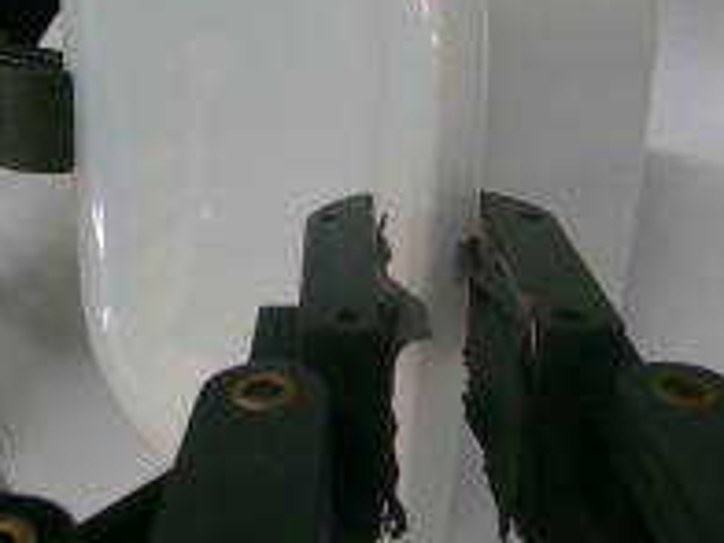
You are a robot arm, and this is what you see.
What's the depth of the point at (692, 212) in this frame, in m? 0.18
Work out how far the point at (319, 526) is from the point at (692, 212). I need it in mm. 145
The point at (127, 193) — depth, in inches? 7
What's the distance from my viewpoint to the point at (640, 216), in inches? 7
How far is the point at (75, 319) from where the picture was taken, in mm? 324
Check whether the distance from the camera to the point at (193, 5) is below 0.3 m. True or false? true
